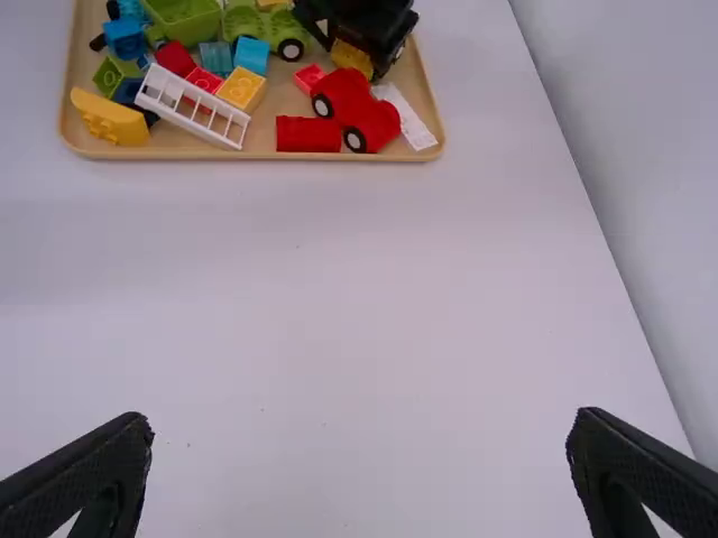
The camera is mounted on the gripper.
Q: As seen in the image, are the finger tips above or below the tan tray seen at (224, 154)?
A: Below.
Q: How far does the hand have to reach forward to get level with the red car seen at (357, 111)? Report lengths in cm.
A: 40.5
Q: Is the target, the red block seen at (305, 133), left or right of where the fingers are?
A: left
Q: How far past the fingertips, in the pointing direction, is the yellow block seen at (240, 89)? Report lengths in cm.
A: 40.0
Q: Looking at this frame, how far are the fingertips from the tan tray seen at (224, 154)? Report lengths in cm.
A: 37.5
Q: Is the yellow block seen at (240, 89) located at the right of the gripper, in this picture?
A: No.
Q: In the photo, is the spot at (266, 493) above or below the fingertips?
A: Below.
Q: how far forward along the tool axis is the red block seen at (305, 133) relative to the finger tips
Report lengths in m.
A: 0.378
